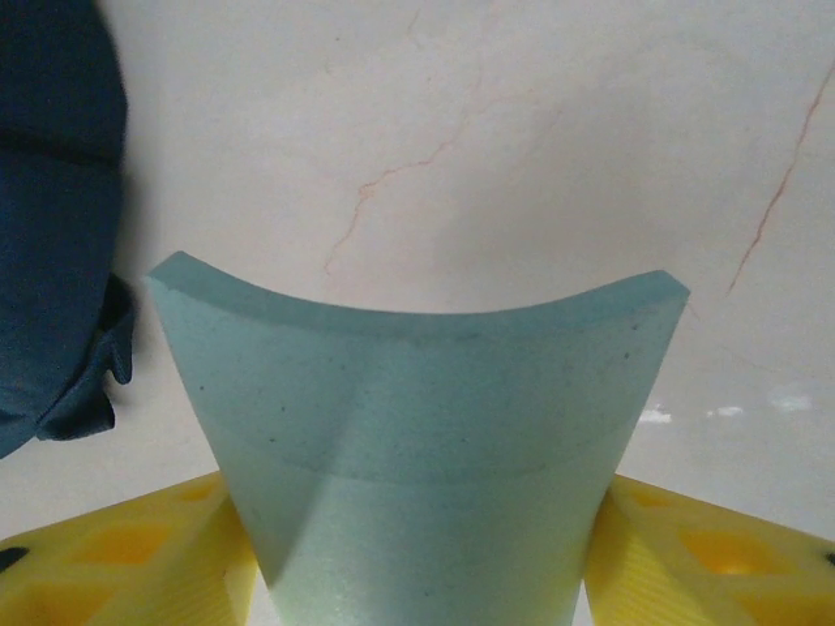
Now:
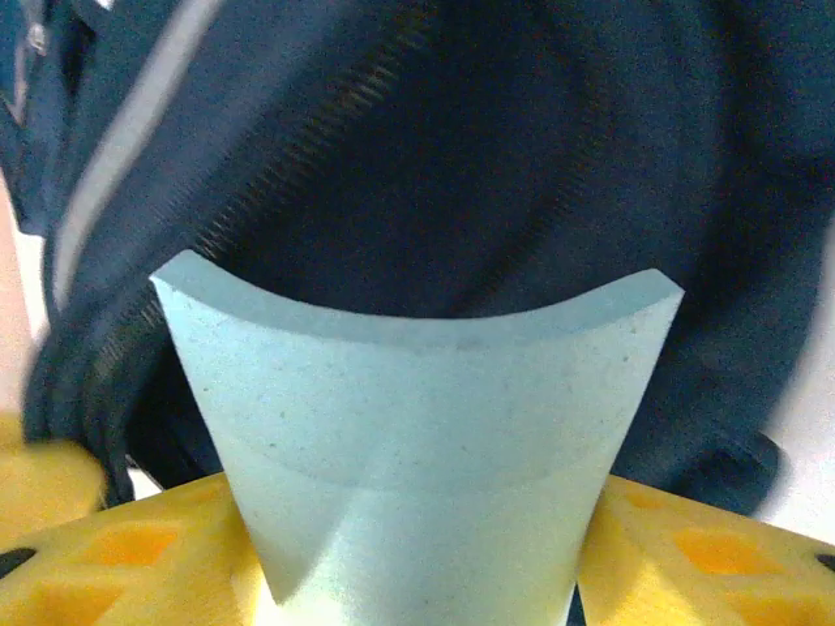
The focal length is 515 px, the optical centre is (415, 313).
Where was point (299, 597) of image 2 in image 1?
moved
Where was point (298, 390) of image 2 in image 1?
moved
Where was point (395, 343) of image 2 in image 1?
moved
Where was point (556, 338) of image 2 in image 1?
moved
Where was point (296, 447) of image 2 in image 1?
moved
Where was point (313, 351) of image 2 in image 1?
moved
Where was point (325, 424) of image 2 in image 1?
moved
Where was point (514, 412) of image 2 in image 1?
moved
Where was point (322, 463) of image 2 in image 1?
moved
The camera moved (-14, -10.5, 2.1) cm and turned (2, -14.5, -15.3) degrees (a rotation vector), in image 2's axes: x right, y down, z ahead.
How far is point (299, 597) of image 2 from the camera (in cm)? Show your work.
Match in image 1: it moved, so can't triangulate
Depth by eye ≈ 7.2 cm
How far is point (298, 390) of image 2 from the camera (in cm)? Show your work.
Match in image 1: it moved, so can't triangulate
Depth by eye ≈ 5.4 cm
